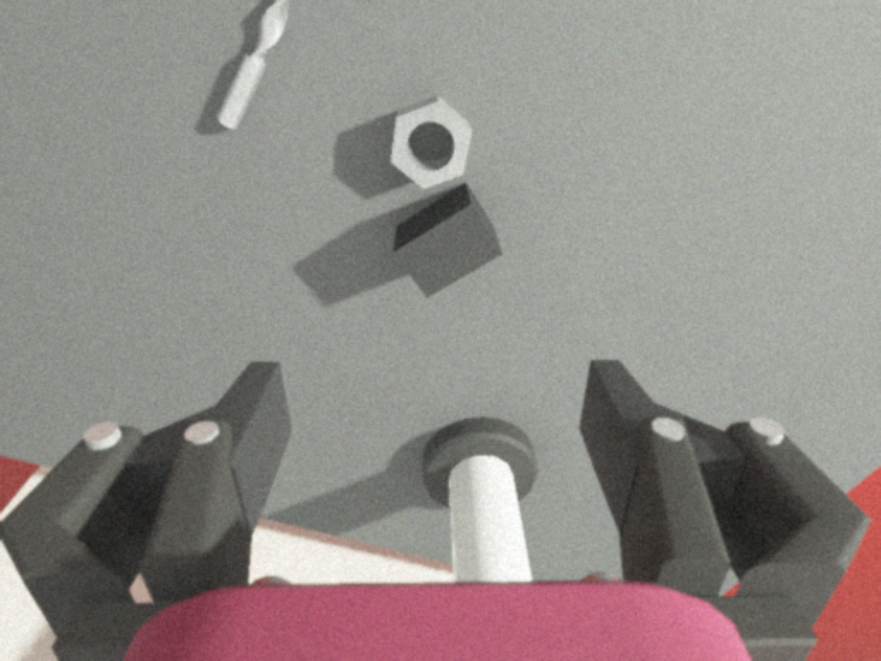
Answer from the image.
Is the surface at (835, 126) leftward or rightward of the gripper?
Right
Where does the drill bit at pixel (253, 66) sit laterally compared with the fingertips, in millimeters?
Left 88 millimeters
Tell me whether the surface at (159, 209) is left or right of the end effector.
Left
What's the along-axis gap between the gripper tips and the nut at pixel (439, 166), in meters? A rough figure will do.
0.20 meters
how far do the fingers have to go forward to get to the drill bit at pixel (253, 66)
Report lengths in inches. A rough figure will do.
8 inches
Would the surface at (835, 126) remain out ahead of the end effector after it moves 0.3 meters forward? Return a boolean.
False
